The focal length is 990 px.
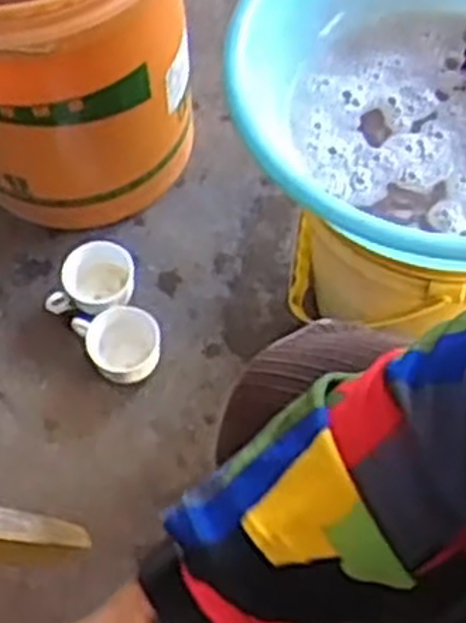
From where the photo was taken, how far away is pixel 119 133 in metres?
0.991

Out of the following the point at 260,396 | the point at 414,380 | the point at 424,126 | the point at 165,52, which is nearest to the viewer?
the point at 414,380

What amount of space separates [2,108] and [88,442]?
0.333m

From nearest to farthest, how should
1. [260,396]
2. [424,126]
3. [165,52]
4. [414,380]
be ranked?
[414,380] → [260,396] → [424,126] → [165,52]

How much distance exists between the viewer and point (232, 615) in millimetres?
399

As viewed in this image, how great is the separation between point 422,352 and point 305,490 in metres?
0.072

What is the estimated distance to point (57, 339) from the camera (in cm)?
102.3

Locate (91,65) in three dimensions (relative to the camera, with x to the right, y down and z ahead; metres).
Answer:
(-0.125, -0.218, 0.872)

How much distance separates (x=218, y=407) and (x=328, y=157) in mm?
319

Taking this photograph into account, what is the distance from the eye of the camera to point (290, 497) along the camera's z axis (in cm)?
39.6

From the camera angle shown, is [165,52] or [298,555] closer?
[298,555]

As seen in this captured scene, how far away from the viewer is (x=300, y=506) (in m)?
0.394

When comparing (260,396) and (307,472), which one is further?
(260,396)

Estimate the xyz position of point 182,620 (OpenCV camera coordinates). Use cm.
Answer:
(-2.0, 12.5, 40.6)

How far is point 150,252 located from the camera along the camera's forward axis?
1.076m

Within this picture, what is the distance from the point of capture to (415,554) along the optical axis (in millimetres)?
410

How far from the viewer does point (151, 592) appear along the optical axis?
0.408 metres

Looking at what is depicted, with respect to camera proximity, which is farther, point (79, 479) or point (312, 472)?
point (79, 479)

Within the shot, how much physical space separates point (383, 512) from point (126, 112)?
25.66 inches

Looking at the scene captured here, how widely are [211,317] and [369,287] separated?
0.811 ft

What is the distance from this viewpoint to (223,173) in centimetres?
112.5

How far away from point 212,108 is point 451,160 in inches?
17.90

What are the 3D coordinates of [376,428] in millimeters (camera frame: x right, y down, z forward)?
(57, 47, 395)
